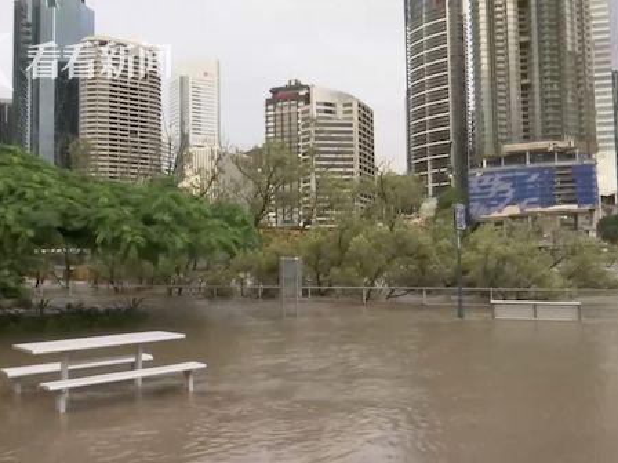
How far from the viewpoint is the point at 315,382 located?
10.3m

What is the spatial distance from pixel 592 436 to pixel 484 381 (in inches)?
123

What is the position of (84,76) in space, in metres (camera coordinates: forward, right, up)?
(47.41, -13.98, 9.70)

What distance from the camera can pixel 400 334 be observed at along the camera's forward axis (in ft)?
52.2

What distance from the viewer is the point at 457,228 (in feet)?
62.5

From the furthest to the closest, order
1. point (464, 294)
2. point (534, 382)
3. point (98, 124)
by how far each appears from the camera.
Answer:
point (98, 124) → point (464, 294) → point (534, 382)

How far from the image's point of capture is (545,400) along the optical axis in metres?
8.53

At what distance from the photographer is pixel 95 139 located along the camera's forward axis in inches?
1700

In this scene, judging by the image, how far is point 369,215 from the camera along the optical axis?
104 ft

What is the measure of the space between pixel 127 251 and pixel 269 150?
1795cm

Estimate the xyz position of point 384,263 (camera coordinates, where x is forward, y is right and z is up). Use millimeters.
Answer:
(27022, 2733, -1178)

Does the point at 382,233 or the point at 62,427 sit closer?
the point at 62,427

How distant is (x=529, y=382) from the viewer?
9.76 meters

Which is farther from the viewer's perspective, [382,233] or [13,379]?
[382,233]

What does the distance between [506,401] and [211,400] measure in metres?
3.51

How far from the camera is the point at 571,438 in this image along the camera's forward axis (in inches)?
267

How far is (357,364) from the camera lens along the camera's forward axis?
1177cm

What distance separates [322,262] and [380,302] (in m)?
3.89

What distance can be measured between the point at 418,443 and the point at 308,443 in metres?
1.02

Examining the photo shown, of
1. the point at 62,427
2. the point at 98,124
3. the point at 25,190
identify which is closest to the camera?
the point at 62,427

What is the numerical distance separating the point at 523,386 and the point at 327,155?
4026 centimetres

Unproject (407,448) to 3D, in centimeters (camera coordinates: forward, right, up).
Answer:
(661, 88, -193)
